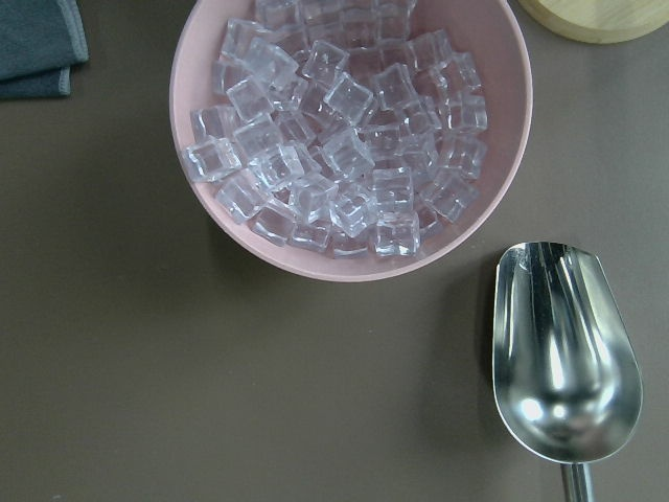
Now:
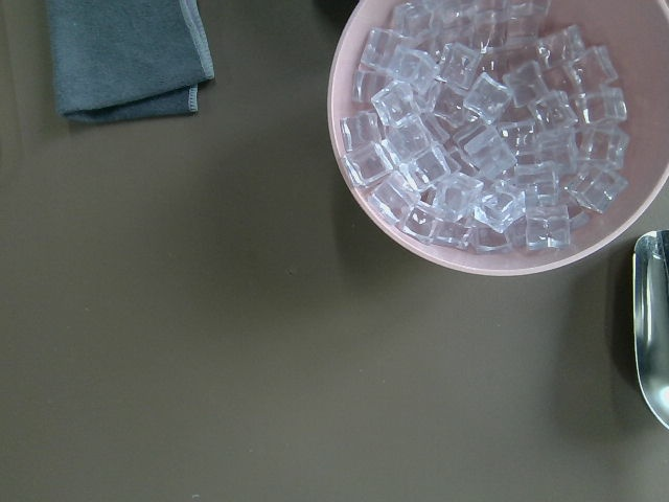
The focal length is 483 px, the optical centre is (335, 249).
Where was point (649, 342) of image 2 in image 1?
[511, 351]
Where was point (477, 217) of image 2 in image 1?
[333, 220]
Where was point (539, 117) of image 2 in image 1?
[407, 122]
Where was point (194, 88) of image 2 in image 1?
[66, 70]
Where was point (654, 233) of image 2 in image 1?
[523, 245]
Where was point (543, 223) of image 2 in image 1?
[391, 229]
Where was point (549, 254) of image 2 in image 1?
[399, 261]
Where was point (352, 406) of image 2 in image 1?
[221, 408]
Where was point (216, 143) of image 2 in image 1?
[89, 130]
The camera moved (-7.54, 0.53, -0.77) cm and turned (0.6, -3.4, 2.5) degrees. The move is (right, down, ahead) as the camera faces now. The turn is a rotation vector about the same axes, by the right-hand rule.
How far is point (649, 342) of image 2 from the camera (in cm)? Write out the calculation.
In image 1: (511, 351)
Lens distortion: small
With the camera's turn undone = (511, 351) rotated by (-0.6, 3.4, -2.5) degrees = (549, 350)
Disparity in x = 549 - 649 = -100 px
Pixels from centre = 549 - 335 = 214 px
Depth = (focal length · move right - pixels from centre · move ahead) / disparity = (483 · (-7.54) - 214 · (-0.77)) / (-100) = (-3641.82 - (-164.78)) / (-100) = -3477.04 / (-100) = 34.8 cm
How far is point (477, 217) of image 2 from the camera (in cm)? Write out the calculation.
In image 1: (333, 220)
Lens distortion: small
With the camera's turn undone = (333, 220) rotated by (-0.6, 3.4, -2.5) degrees = (361, 225)
Disparity in x = 361 - 477 = -116 px
Pixels from centre = 361 - 335 = 26 px
Depth = (focal length · move right - pixels from centre · move ahead) / disparity = (483 · (-7.54) - 26 · (-0.77)) / (-116) = (-3641.82 - (-20.02)) / (-116) = -3621.8 / (-116) = 31.2 cm
